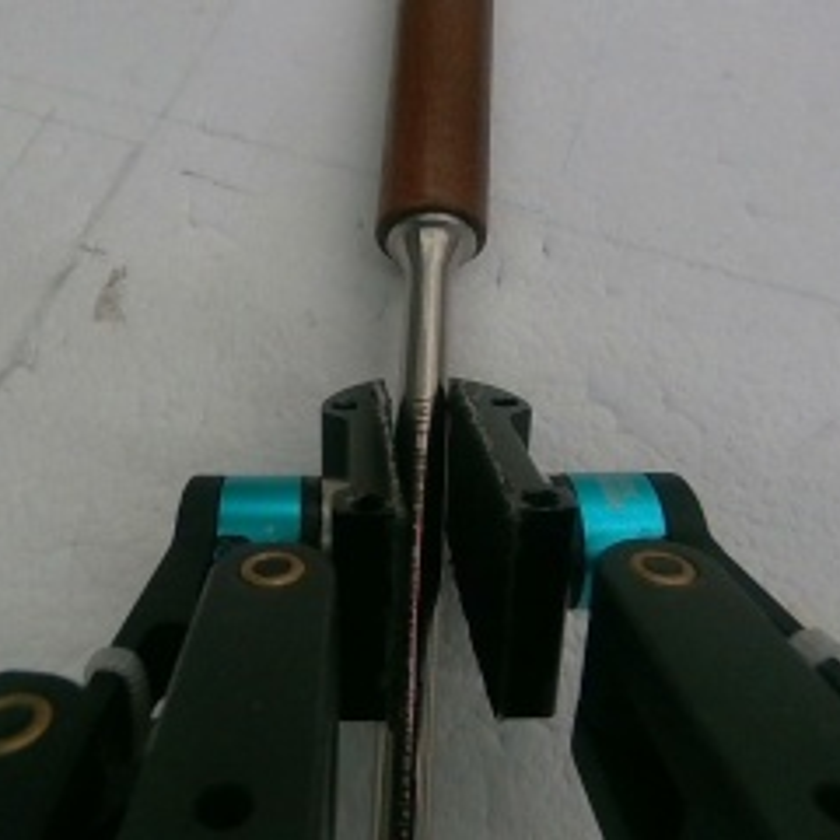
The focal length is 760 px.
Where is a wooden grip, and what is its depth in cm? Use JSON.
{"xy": [435, 169], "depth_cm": 10.5}
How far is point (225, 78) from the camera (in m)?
0.149
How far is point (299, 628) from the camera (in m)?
0.061
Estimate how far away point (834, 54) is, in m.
0.150
